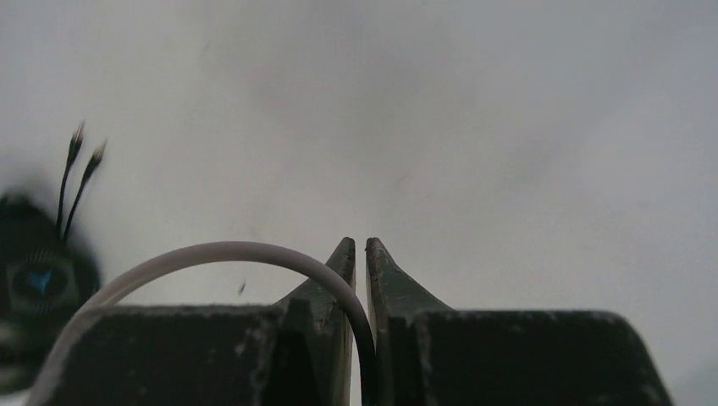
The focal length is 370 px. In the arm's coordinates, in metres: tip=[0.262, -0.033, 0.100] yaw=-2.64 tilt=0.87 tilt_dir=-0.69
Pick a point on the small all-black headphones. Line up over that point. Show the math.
Small all-black headphones: pixel (48, 278)
Where the gripper would land: (421, 218)
Error right in the image: about -0.318 m
Error up in the image: about -0.060 m
Image right, in the arm's axes = (cos(yaw), sin(yaw)) = (cos(-2.64), sin(-2.64)) = (-0.877, -0.481)
Image up, in the arm's axes = (-sin(yaw), cos(yaw)) = (0.481, -0.877)
Move = error right * image right + error up * image up = -0.318 * (-0.877, -0.481) + (-0.060) * (0.481, -0.877) = (0.250, 0.206) m
Goal = tip + move = (0.262, -0.033) + (0.250, 0.206) = (0.512, 0.173) m
Distance to move = sqrt(0.250^2 + 0.206^2) = 0.324 m
Lined up to begin with (within 0.02 m)? 0.324 >= 0.02, so no
